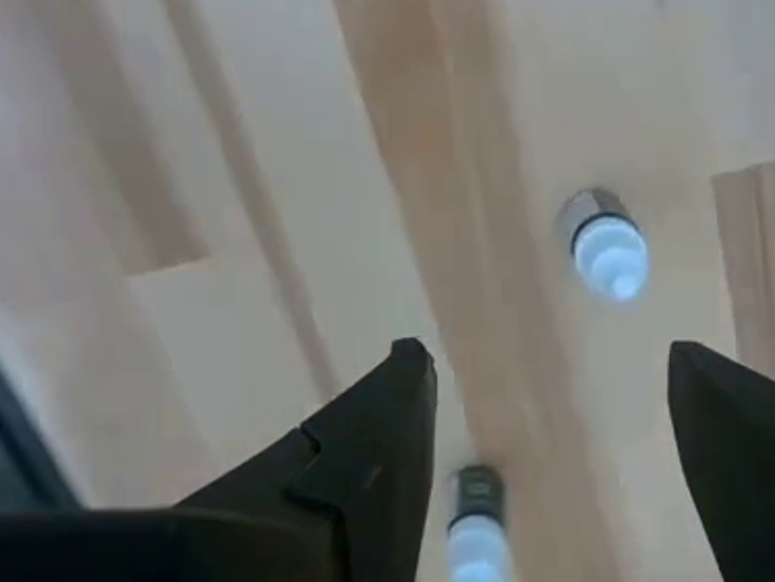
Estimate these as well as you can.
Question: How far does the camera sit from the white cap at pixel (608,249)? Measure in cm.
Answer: The camera is 16.2 cm from the white cap at pixel (608,249).

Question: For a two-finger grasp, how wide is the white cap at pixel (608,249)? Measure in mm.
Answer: Just about 17 mm.

